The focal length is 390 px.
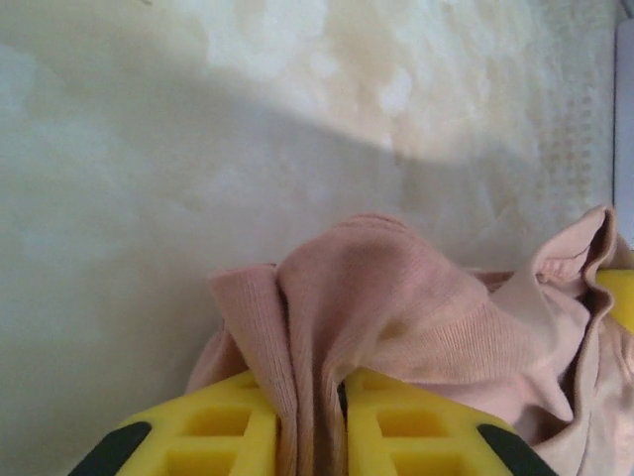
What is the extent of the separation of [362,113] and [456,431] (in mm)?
114

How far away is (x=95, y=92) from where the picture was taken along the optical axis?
8.7 centimetres

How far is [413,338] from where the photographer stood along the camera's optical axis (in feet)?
0.300

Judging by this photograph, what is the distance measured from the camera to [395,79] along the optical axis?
0.522 ft

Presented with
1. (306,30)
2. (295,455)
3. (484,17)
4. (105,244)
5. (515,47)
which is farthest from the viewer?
(515,47)

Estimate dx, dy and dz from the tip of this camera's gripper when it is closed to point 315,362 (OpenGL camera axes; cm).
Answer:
(0.0, 1.1, 1.9)

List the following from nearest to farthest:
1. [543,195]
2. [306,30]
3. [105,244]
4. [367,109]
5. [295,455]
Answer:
[295,455], [105,244], [306,30], [367,109], [543,195]

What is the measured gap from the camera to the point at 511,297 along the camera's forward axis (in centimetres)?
14.2

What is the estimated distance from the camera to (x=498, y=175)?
0.735ft

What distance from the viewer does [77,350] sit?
0.085 meters

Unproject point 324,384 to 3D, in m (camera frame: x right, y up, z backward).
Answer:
(0.003, -0.027, -0.073)

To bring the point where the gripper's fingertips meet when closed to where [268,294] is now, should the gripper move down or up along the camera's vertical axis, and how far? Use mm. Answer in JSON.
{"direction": "up", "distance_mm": 24}

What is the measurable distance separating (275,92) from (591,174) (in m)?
0.358

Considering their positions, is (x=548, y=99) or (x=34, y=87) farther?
(x=548, y=99)

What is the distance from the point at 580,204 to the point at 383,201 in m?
0.270

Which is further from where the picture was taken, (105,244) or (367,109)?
(367,109)

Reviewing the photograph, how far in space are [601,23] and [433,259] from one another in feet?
1.426

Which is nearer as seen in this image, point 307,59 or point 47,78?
point 47,78

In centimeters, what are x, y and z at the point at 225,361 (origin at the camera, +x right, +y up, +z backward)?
(-2.0, -2.8, -9.2)

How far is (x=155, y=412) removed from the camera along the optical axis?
0.068 metres

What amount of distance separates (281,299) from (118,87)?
0.204ft

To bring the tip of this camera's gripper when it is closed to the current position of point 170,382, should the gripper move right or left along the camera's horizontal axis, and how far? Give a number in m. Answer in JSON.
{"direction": "left", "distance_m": 0.036}

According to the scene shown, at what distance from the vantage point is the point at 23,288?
0.078 metres

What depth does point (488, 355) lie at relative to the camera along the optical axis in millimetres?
104

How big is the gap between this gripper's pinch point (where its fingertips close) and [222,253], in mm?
42

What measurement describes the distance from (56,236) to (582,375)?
20.5 cm

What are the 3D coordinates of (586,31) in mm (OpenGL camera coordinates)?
(244, 185, -341)
